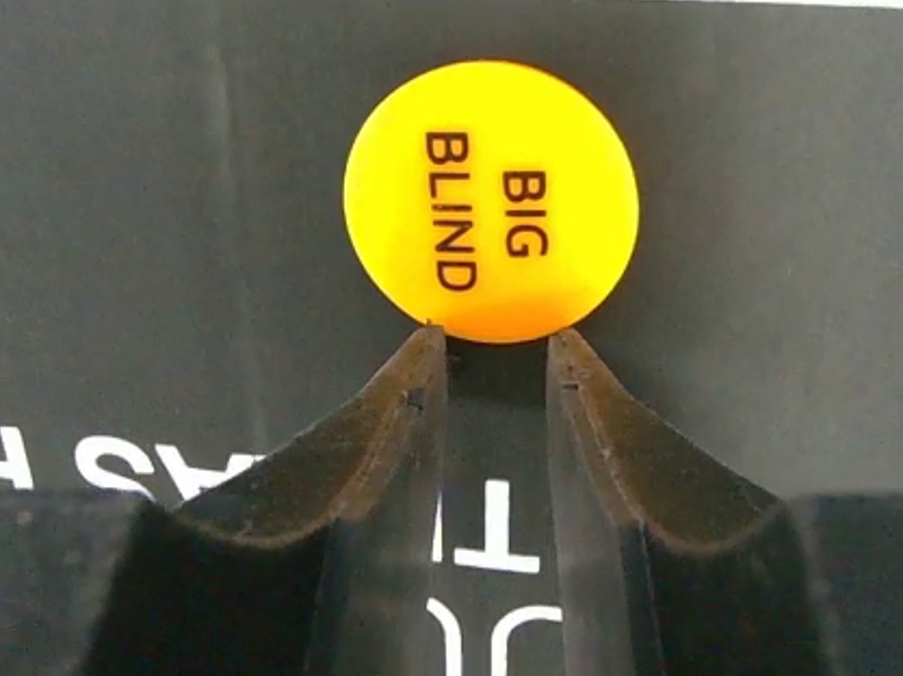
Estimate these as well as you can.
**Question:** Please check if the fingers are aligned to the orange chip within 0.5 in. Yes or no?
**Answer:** No

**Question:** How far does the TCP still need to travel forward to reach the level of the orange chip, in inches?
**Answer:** 0.5 in

